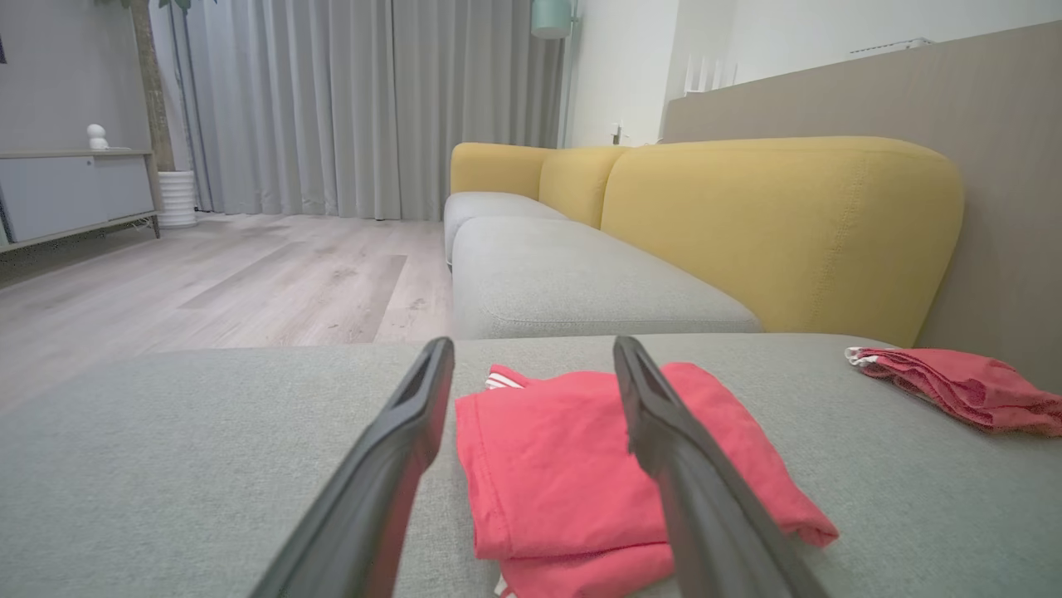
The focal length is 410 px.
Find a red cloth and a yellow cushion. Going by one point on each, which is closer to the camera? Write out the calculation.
Red cloth: pixel (975, 387), depth: about 34.7 cm
Yellow cushion: pixel (809, 223), depth: about 71.6 cm
Depths: 34.7 < 71.6
Closer: red cloth
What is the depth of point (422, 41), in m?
3.083
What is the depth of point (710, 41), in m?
1.701
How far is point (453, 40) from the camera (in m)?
3.116
